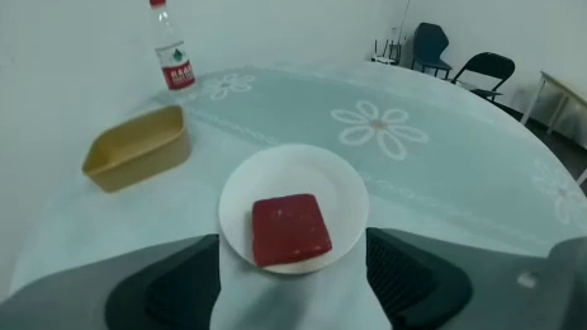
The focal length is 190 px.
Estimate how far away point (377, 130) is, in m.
0.287
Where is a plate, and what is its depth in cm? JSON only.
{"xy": [298, 161], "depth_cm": 23.6}
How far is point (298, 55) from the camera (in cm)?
85.9
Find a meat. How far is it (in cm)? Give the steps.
Pixel: (290, 231)
Endpoints: (252, 234), (325, 224)
Size in pixels = √((325 − 252)² + (234 − 224)²) = 74 px
True size ≈ 6.2 cm
Distance = focal length × true size / size in pixels = 190 × 6.2 / 74 = 15.9 cm
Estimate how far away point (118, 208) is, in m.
0.194
